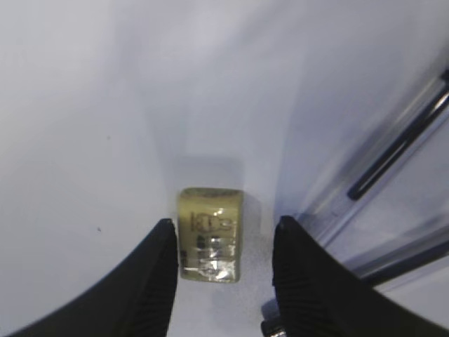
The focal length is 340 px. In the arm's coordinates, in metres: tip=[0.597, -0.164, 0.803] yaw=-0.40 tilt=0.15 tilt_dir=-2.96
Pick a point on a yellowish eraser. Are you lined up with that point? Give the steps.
Yellowish eraser: at (209, 234)
Going straight down, the gripper lands at: (222, 227)
Gap right in the image ≈ -0.004 m
Gap up in the image ≈ 0.000 m
Image right, in the arm's axes = (cos(yaw), sin(yaw)) = (cos(-0.40), sin(-0.40)) = (0.921, -0.389)
Image up, in the arm's axes = (-sin(yaw), cos(yaw)) = (0.389, 0.921)
Move = gap right × image right + gap up × image up = -0.004 × (0.921, -0.389) + 0.000 × (0.389, 0.921) = (-0.004, 0.002) m
New position = tip + move = (0.597, -0.164) + (-0.004, 0.002) = (0.593, -0.162) m
Length of the move = √((-0.004)² + 0.002²) = 0.004 m
Lined up (within 0.02 m)? 0.004 < 0.02, so yes
